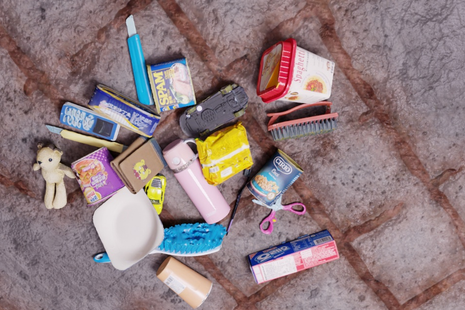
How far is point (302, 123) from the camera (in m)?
0.934
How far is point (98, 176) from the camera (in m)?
0.916
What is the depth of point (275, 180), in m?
0.961
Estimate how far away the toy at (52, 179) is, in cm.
98.1
